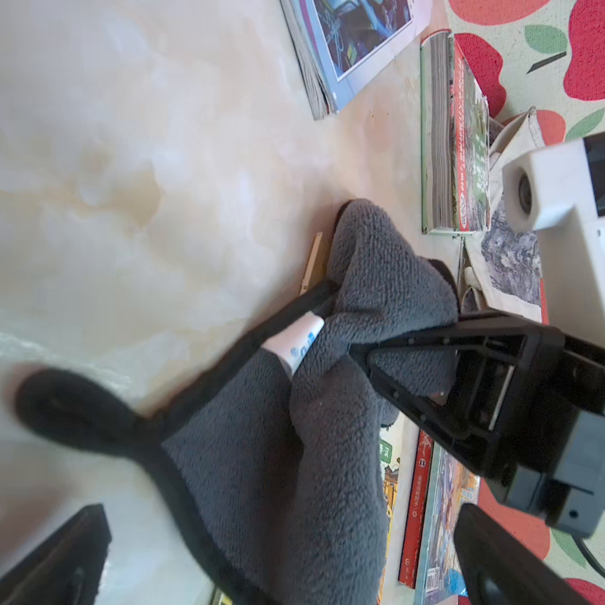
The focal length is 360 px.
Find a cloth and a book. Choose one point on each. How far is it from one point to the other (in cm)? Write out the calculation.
Cloth: pixel (257, 454), depth ≈ 15.5 cm
Book: pixel (454, 103), depth ≈ 35.5 cm
Offset across the image ≈ 31.1 cm
Depth offset = 35.5 - 15.5 = 20.0 cm
Straight-line distance = √(offset across the image² + depth offset²) = √(31.1² + 20.0²) = 37.0 cm
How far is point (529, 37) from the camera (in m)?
0.48
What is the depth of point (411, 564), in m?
0.34
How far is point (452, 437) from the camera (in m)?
0.14
